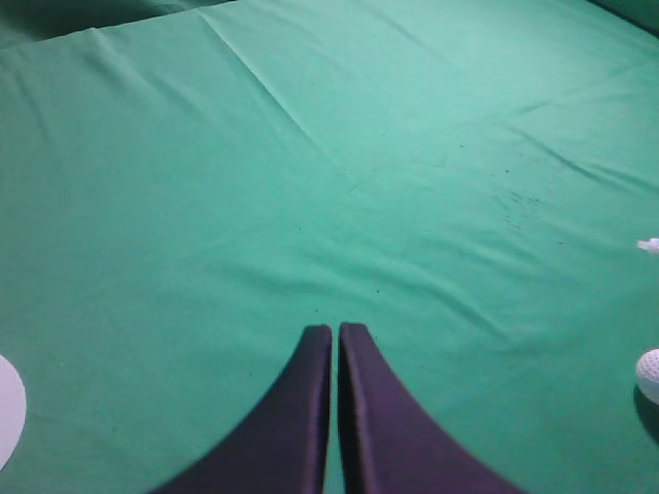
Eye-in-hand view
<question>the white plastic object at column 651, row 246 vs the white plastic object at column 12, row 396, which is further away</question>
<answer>white plastic object at column 651, row 246</answer>
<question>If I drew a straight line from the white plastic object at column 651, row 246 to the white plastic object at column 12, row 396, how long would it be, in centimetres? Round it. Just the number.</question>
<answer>51</answer>
